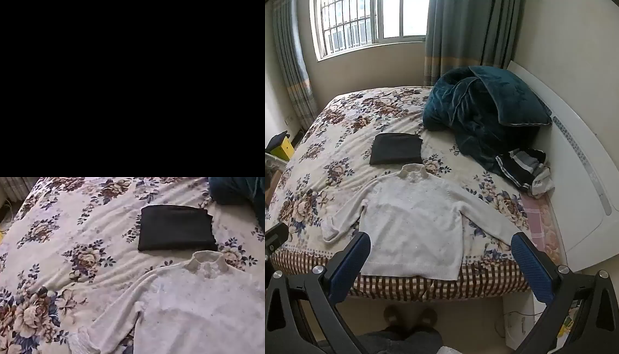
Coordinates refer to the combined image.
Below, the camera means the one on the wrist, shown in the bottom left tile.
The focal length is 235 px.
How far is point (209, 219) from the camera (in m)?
0.897
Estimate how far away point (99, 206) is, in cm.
100.4
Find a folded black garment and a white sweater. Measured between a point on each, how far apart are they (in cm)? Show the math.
Folded black garment: pixel (176, 227), depth ≈ 88.3 cm
White sweater: pixel (203, 340), depth ≈ 70.4 cm
Offset in the image plane ≈ 40.7 cm
Depth offset = 88.3 - 70.4 = 17.9 cm
Total distance = sqrt(offset in the image plane^2 + depth offset^2) = sqrt(40.7^2 + 17.9^2) = 44.5 cm
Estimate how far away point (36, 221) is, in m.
1.003
